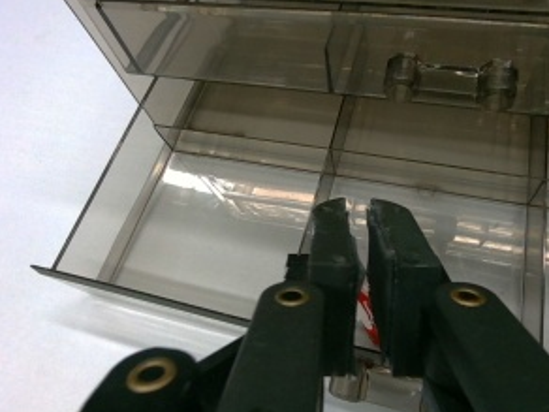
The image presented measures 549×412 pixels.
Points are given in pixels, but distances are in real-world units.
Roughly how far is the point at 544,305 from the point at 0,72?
289mm

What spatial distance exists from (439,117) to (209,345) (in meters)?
0.13

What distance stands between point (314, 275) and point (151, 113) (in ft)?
0.40

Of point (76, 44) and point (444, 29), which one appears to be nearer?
point (444, 29)

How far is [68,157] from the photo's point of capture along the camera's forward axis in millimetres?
202

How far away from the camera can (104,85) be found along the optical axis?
0.734ft

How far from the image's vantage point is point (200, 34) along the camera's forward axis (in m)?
0.13

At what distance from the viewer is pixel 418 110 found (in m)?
0.17

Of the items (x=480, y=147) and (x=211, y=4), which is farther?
(x=480, y=147)

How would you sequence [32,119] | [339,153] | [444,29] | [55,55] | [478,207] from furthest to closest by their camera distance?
[55,55] → [32,119] → [339,153] → [478,207] → [444,29]

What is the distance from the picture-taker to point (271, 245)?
0.507ft

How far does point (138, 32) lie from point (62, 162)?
8.9cm

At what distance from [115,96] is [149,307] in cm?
11.7

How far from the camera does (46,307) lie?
0.16m

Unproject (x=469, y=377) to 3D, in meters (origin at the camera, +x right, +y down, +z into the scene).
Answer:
(0.025, 0.022, 0.050)

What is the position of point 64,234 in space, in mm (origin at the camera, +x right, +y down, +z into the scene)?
(-86, 12, 179)

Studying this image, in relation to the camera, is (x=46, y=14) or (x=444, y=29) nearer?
(x=444, y=29)

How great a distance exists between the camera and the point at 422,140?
162 mm

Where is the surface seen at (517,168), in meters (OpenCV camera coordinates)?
(0.093, -0.014, 0.146)

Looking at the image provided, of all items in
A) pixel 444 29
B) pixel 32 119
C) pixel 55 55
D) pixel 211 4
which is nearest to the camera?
pixel 444 29

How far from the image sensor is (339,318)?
2.87 inches

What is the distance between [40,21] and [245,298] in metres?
0.23

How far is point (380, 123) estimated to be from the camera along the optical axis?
171 millimetres
